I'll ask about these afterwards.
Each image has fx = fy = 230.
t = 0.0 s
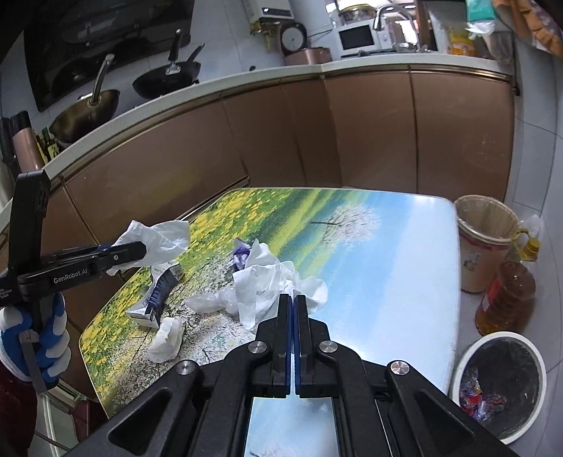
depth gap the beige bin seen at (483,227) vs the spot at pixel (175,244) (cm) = 37.6
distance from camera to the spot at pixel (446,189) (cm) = 85.4
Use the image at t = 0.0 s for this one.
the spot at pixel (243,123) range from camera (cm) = 76.4
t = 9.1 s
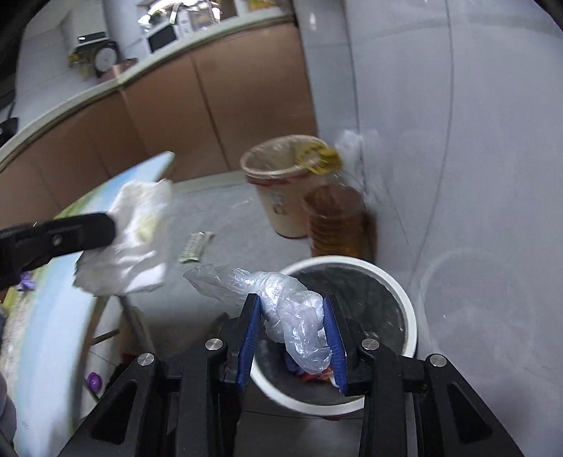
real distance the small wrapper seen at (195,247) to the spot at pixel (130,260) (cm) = 81.5
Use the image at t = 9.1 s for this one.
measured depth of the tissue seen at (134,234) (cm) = 9.9
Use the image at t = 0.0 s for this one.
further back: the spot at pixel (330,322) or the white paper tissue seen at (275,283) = spot at pixel (330,322)
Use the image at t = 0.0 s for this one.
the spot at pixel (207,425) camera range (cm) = 4.0
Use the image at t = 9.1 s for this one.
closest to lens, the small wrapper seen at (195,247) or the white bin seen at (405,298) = white bin
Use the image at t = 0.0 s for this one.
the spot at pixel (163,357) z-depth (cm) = 24.0
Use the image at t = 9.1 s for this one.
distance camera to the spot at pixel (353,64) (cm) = 54.4
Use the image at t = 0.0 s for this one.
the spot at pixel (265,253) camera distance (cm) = 16.3
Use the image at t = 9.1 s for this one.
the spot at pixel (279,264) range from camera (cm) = 72.4
